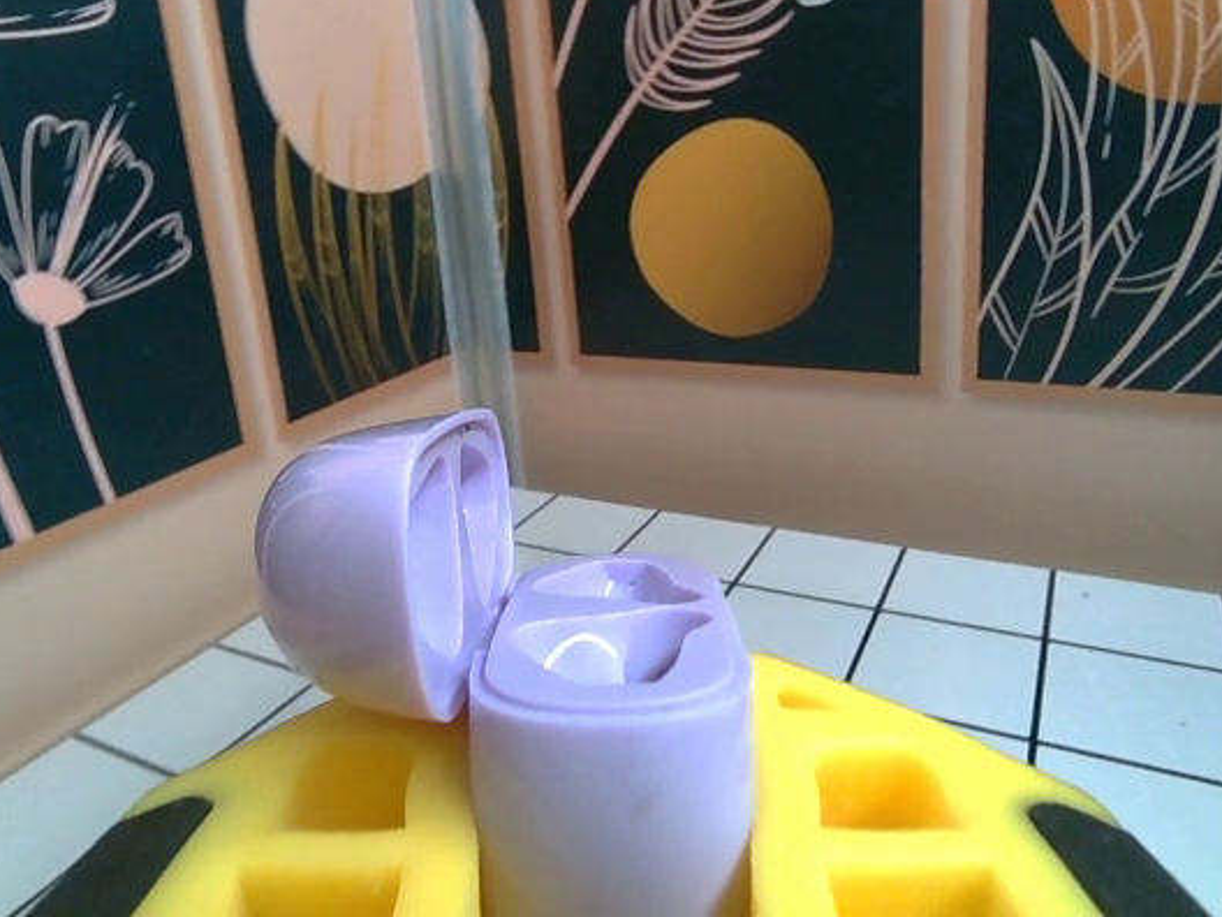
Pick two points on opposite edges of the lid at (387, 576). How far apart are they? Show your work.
Physical span ≈ 2.2 cm
Edge pixels: (373, 430), (402, 713)
Apparent span = √((402 - 373)² + (713 - 430)²) = 284 px
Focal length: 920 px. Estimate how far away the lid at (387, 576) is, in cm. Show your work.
Distance = focal length · physical span / apparent span = 920 · 2.2 / 284 = 7.1 cm
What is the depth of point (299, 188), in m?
0.706
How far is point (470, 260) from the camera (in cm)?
86.8
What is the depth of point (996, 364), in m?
0.688
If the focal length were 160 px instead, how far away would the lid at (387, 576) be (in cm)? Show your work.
Distance = focal length · physical span / apparent span = 160 · 2.2 / 284 = 1.2 cm
